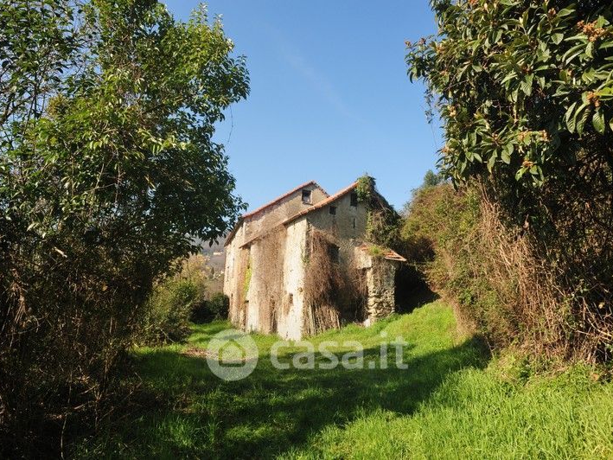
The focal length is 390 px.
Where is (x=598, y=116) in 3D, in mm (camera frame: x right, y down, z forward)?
(2075, -807, 2789)

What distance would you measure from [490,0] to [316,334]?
14.3 meters

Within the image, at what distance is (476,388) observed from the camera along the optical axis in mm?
5220

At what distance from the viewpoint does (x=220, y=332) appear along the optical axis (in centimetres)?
2057

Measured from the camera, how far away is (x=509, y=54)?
3.49 m

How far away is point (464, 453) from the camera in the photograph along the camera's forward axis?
377 centimetres

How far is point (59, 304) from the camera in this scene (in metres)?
4.25

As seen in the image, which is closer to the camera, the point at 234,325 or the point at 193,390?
the point at 193,390

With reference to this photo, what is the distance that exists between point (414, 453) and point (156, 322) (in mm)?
8774

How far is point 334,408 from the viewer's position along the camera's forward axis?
5882 mm

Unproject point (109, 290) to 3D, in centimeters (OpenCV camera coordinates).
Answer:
(-250, 77, 498)

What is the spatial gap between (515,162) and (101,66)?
547 centimetres

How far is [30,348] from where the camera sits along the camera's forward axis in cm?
399

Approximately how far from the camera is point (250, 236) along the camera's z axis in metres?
27.1

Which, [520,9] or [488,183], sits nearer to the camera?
[520,9]

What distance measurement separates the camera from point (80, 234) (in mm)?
4409

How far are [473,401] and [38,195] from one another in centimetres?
545

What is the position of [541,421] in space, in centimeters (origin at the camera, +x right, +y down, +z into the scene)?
(231, 188, 386)

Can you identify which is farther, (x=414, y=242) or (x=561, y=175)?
(x=414, y=242)

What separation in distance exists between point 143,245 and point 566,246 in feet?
17.8

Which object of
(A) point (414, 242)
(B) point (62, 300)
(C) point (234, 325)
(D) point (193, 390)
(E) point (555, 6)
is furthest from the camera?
(C) point (234, 325)

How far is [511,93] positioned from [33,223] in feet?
14.7

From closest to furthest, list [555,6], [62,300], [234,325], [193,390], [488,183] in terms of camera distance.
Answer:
[555,6], [62,300], [488,183], [193,390], [234,325]
